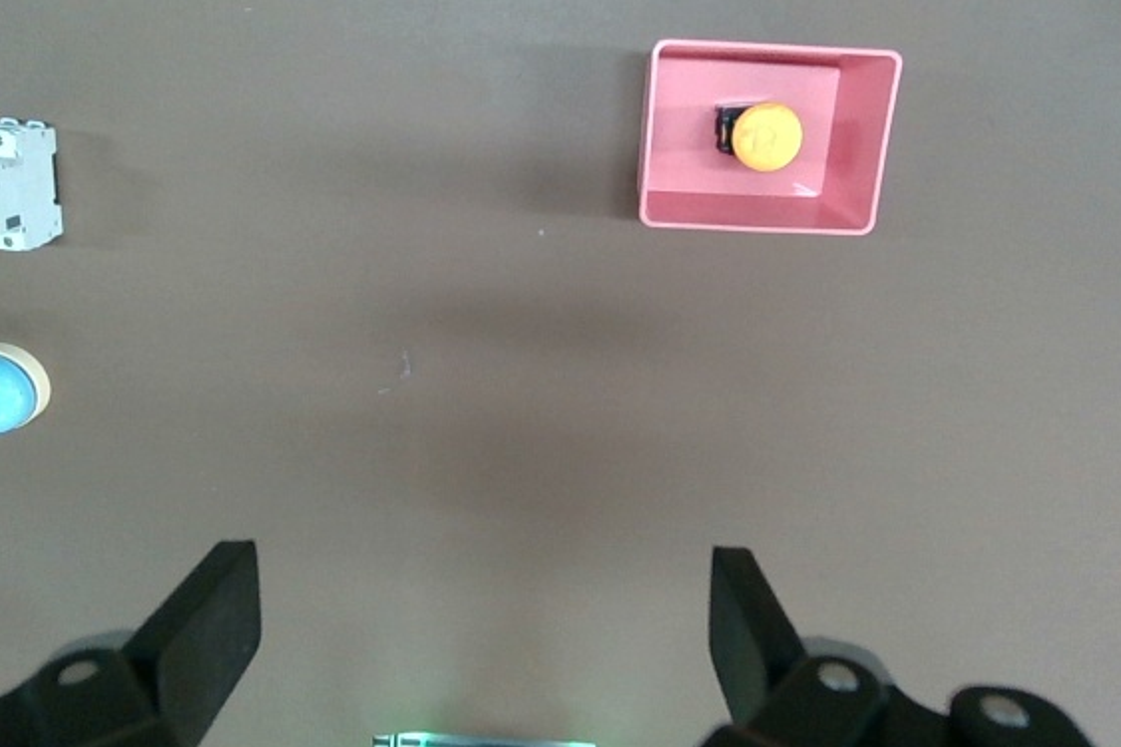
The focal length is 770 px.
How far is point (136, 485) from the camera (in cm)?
59.5
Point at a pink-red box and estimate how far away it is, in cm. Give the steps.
Pixel: (841, 88)
Opposite edges: (643, 131), (886, 144)
Apparent span = sqrt((886 - 643)^2 + (144 - 131)^2) = 243 px
Actual span ≈ 15.1 cm
Depth = focal length * actual span / apparent span = 770 * 15.1 / 243 = 47.8 cm
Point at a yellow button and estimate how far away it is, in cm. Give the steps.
Pixel: (765, 132)
Opposite edges: (741, 162), (792, 111)
Apparent span = sqrt((792 - 741)^2 + (162 - 111)^2) = 72 px
Actual span ≈ 4.0 cm
Depth = focal length * actual span / apparent span = 770 * 4.0 / 72 = 42.8 cm
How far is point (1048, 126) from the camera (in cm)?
52.3
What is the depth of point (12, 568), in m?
0.617
